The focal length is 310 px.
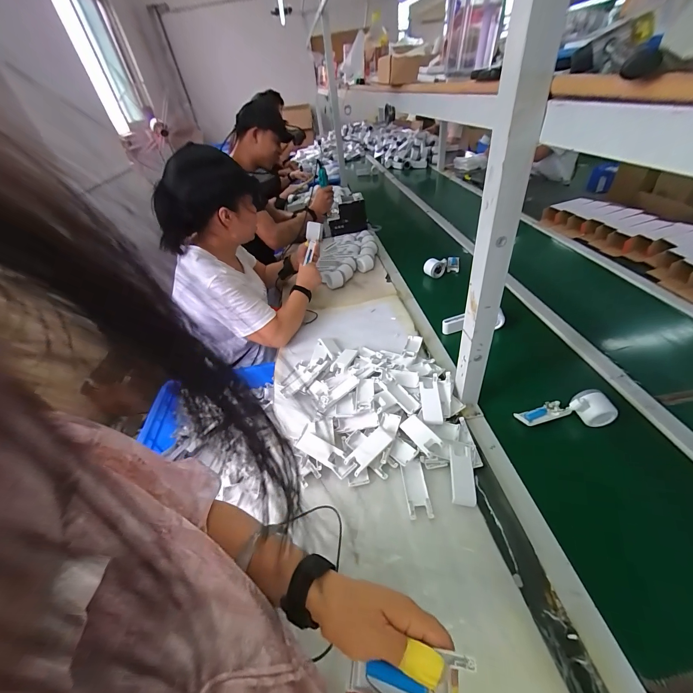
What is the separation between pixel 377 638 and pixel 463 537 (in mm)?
294

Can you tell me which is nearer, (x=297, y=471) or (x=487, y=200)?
(x=487, y=200)

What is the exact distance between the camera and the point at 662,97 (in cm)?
24.3

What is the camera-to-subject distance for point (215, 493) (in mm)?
361

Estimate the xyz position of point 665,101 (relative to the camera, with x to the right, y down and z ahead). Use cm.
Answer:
(25.0, -19.2, 24.2)

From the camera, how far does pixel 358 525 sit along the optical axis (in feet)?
1.703

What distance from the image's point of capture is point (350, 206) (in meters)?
1.355

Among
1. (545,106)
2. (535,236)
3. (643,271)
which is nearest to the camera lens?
(545,106)

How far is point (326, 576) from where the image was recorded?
287 millimetres

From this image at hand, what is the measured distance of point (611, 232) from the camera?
110.6 centimetres

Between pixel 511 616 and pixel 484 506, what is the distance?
0.450 feet

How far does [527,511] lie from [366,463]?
275mm

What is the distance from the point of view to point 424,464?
0.571 m

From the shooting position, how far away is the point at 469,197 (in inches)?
74.82

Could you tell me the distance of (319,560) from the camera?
0.303m

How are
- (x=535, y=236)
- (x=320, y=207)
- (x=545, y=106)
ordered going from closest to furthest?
(x=545, y=106), (x=535, y=236), (x=320, y=207)

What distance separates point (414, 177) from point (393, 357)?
195.5cm

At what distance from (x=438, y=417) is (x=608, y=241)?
1051 mm

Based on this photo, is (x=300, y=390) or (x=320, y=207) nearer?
(x=300, y=390)

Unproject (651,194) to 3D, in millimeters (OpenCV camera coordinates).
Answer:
(1963, -978, 1992)

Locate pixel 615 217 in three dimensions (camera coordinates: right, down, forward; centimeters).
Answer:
(107.5, -51.6, 123.3)

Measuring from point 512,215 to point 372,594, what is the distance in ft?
1.518

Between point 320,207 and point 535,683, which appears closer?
point 535,683
